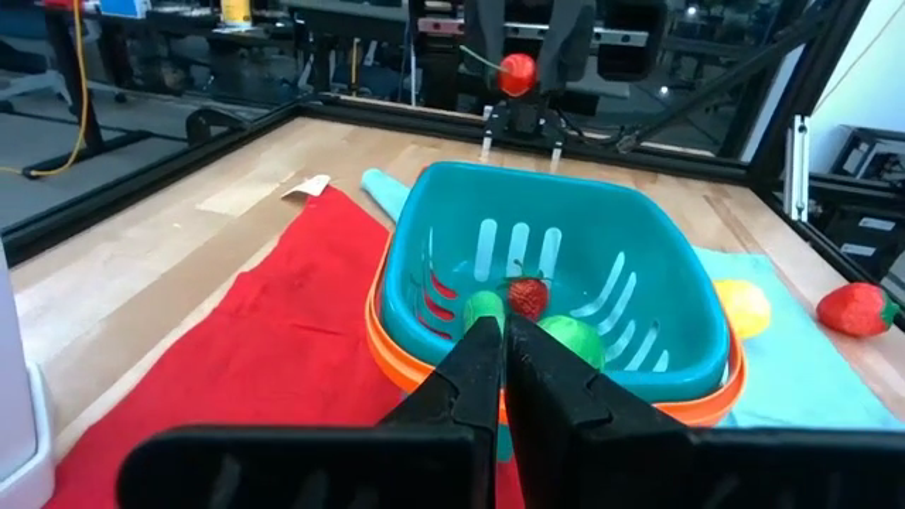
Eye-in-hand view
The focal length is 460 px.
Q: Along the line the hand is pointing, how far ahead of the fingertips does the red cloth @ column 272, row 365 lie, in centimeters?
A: 13.6 cm.
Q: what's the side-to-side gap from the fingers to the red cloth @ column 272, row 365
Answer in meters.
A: 0.120 m left.
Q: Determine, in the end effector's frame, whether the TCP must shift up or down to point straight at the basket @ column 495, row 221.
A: Down.
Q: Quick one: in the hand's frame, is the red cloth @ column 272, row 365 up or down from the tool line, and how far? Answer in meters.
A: 0.096 m down.
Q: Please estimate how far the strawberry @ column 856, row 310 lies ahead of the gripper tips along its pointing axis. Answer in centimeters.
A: 23.3 cm.
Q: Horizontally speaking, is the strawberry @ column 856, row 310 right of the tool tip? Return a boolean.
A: True
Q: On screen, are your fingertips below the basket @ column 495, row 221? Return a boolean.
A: True.
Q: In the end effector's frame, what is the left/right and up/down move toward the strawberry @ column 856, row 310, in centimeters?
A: 31.0 cm right, 10.7 cm down.
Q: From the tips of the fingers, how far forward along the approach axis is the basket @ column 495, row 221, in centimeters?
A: 26.4 cm.
